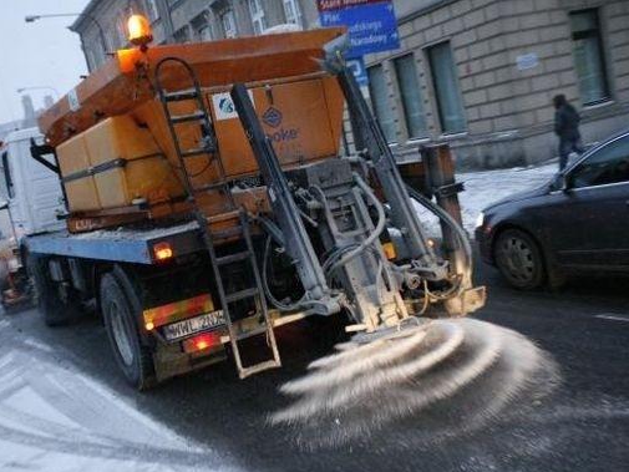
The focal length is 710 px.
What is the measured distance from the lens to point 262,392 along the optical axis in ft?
18.5

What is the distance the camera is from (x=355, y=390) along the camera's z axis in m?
5.22

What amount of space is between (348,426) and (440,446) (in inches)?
29.3

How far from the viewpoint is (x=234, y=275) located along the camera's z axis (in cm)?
575

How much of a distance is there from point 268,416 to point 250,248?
1.24 meters

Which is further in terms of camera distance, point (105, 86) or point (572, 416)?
point (105, 86)

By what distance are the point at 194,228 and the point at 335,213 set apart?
43.3 inches

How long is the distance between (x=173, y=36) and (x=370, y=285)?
108 ft

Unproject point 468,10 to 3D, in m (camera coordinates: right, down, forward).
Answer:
(3.67, -5.35, 16.89)

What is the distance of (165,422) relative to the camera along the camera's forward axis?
5.28 meters

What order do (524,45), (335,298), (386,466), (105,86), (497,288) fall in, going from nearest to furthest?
(386,466), (335,298), (105,86), (497,288), (524,45)

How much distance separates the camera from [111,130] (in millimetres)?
6320

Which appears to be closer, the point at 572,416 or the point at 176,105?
the point at 572,416

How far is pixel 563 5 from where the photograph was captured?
17188mm

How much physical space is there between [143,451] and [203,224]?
63.9 inches

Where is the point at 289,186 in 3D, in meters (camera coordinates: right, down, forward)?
(-0.20, -0.40, 5.67)

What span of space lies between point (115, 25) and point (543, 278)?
40673 mm

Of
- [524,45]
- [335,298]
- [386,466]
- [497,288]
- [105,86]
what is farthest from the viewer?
[524,45]

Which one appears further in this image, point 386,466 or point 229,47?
point 229,47

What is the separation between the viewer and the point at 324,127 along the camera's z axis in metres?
6.68

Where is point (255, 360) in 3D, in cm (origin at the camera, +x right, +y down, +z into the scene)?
(-54, 114, 647)

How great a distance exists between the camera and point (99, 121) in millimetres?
6717

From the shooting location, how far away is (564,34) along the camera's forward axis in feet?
56.3
